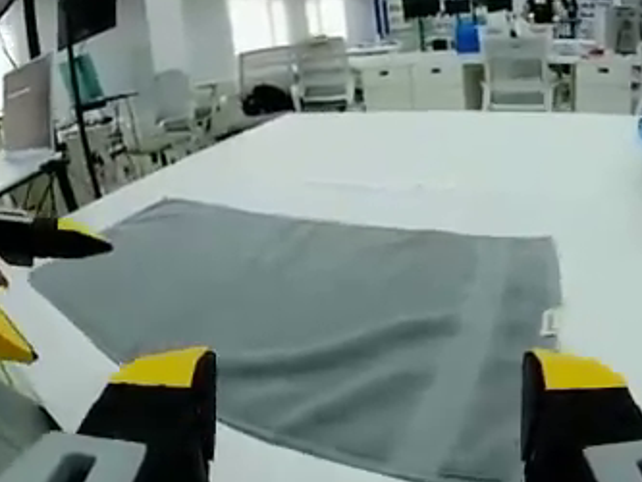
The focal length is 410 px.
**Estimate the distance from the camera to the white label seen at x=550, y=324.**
13.1 inches.

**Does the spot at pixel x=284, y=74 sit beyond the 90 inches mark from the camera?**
Yep.

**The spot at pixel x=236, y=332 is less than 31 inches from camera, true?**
Yep.

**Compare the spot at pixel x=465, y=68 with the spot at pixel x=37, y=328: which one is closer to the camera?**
The spot at pixel x=37, y=328.

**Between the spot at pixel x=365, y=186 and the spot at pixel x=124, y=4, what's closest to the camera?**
The spot at pixel x=365, y=186.

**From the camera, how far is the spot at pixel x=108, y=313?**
18.0 inches.

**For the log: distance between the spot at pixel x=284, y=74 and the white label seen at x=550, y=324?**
121.6 inches.

